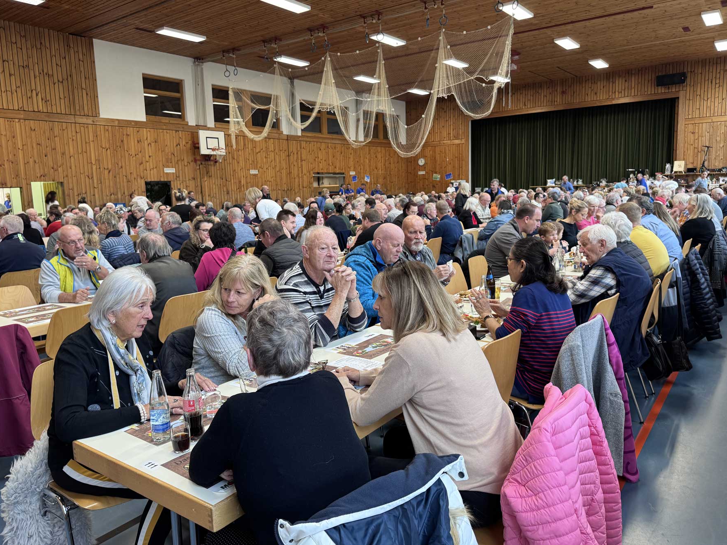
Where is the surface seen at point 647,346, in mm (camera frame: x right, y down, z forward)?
(2159, 564, 4173)

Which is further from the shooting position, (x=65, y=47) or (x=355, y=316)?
(x=65, y=47)

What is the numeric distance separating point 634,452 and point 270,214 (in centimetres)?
828

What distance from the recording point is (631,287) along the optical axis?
12.1ft

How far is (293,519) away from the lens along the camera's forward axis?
150 cm

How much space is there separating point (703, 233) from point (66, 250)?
685 centimetres

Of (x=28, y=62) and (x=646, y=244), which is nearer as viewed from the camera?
(x=646, y=244)

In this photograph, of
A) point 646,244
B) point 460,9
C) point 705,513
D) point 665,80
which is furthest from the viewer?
point 665,80

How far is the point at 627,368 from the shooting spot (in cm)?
374

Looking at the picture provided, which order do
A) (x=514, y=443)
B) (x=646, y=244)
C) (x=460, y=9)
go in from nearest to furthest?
(x=514, y=443) < (x=646, y=244) < (x=460, y=9)

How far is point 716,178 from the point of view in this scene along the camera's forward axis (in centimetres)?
1568

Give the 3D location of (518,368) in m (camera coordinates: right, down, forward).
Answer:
(0.87, 0.54, 3.08)

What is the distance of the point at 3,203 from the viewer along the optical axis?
11.2m

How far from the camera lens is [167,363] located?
8.87 feet

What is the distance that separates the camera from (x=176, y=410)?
204 cm

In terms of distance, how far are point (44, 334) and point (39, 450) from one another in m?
1.80

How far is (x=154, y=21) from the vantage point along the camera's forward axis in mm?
11305

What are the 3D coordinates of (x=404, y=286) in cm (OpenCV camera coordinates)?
(16, 5, 216)

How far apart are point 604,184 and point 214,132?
11.4m

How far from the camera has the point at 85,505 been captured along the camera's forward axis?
204 centimetres

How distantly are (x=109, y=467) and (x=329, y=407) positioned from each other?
818 mm

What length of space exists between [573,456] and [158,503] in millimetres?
1297
